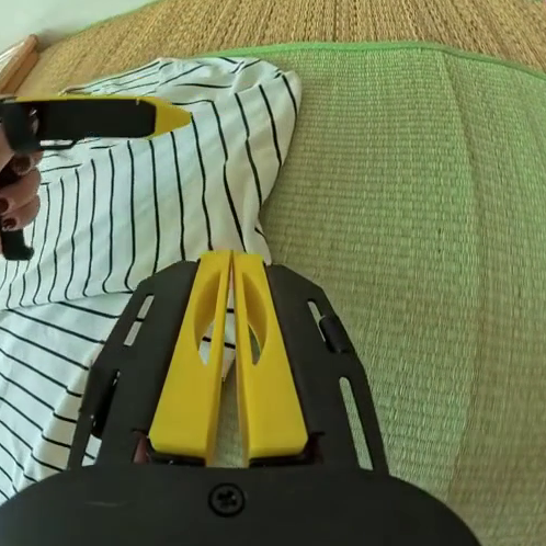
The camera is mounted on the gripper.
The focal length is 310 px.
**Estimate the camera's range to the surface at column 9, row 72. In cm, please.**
Approx. 54.3 centimetres.

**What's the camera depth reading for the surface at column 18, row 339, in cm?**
Approx. 28.8 centimetres.

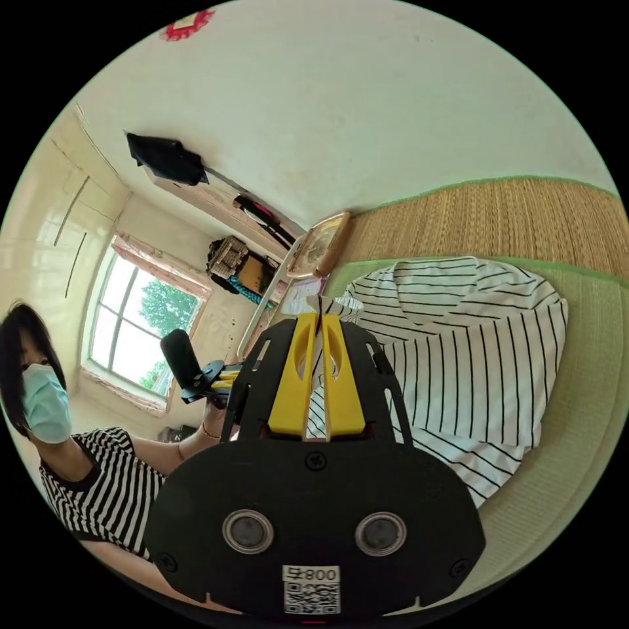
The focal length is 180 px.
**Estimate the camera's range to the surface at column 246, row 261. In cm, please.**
Approx. 255.0 centimetres.

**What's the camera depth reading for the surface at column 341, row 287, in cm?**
Approx. 72.2 centimetres.

